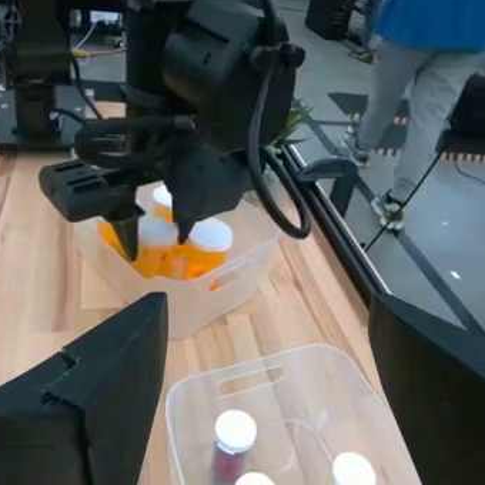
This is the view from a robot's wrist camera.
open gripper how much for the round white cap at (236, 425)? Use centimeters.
~2.5 centimeters
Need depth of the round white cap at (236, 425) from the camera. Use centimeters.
~29.7 centimeters
